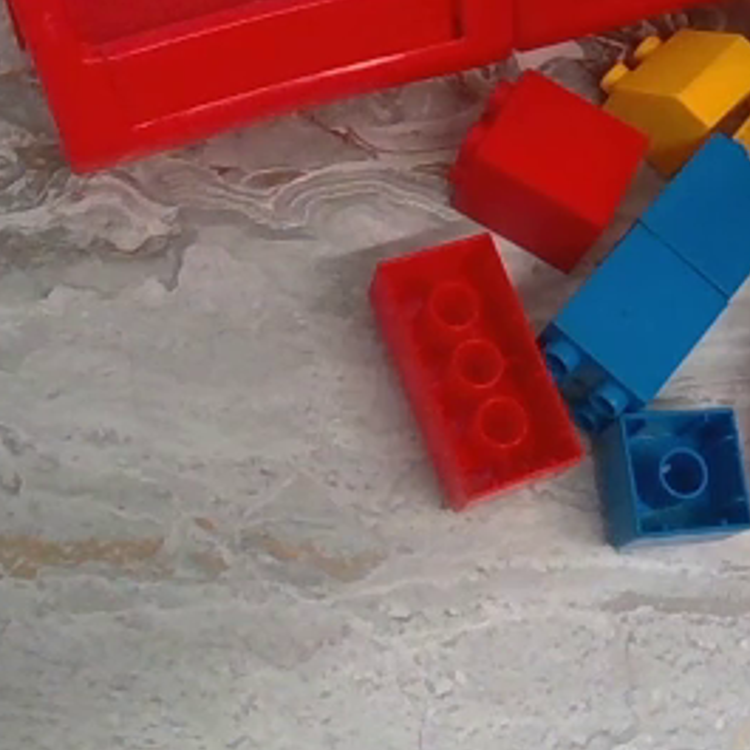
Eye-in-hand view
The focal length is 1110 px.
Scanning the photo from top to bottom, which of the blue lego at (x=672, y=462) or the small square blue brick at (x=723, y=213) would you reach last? The blue lego.
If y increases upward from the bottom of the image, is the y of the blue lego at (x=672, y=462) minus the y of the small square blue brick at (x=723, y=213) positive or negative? Negative.
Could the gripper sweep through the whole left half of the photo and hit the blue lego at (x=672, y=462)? No.
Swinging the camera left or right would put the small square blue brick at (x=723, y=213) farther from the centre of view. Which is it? Left.
